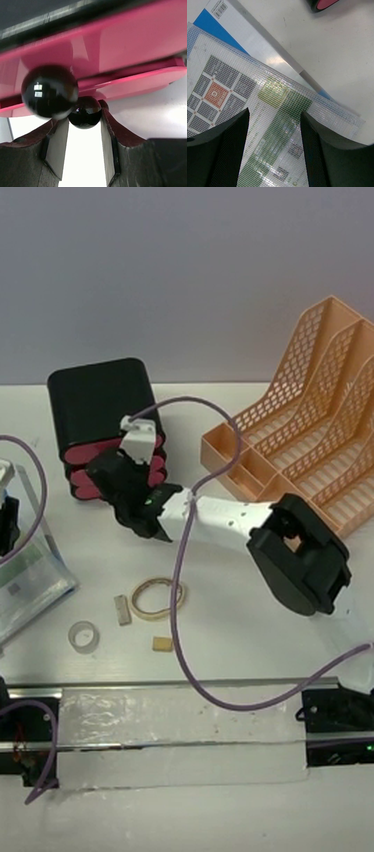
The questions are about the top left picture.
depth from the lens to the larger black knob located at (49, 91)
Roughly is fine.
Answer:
7 cm.
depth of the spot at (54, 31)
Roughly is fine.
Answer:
6 cm.
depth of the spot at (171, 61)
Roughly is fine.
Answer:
11 cm.
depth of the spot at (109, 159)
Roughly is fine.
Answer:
8 cm.
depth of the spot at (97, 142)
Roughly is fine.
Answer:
22 cm.
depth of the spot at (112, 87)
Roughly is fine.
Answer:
12 cm.
